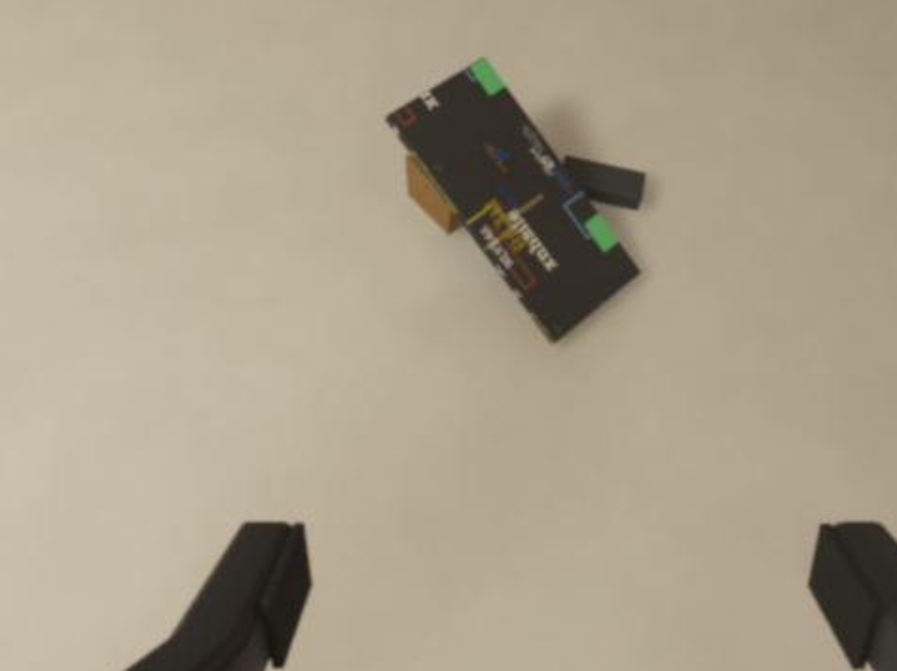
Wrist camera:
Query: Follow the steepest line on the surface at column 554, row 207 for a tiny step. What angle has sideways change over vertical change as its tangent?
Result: Approx. 69°.
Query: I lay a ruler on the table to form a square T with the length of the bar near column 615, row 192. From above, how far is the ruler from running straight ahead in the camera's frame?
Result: Approx. 14°.
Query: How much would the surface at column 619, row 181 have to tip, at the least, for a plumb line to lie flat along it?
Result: Approx. 90°.
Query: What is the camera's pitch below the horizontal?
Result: Approx. 65°.
